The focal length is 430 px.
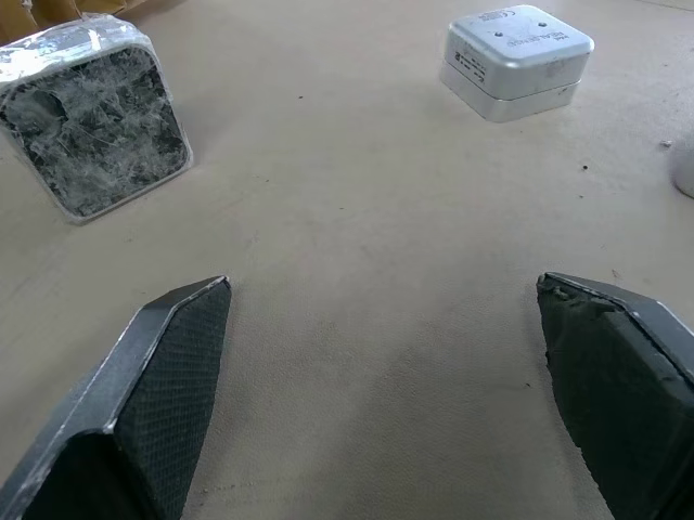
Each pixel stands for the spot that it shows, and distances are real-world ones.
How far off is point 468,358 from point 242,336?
54 mm

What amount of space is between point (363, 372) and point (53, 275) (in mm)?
90

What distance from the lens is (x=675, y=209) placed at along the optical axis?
129 mm

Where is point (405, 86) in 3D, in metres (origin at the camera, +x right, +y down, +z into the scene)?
(0.026, -0.072, 0.179)

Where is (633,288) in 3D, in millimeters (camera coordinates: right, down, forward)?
(76, 8, 111)

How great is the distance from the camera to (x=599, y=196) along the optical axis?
0.439ft

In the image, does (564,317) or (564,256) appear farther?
(564,256)

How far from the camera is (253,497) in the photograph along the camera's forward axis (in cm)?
8.1

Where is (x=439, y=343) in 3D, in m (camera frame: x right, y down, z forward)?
(0.023, 0.020, 0.102)

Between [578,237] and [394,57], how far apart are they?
12.0 centimetres

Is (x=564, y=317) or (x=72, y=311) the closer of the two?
(x=564, y=317)

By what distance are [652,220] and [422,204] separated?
0.068 metres

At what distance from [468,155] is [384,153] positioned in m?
0.029

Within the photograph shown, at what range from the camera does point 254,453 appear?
8.7 centimetres

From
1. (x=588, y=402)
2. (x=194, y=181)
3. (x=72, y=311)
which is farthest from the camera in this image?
(x=194, y=181)

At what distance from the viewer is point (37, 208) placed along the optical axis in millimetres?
136

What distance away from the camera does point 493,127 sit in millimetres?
160

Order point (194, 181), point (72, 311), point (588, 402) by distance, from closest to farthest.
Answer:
1. point (588, 402)
2. point (72, 311)
3. point (194, 181)

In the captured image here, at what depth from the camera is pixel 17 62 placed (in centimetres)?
10.5

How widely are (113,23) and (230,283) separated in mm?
81

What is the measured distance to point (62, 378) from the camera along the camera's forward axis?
0.318ft

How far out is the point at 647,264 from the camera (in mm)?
116
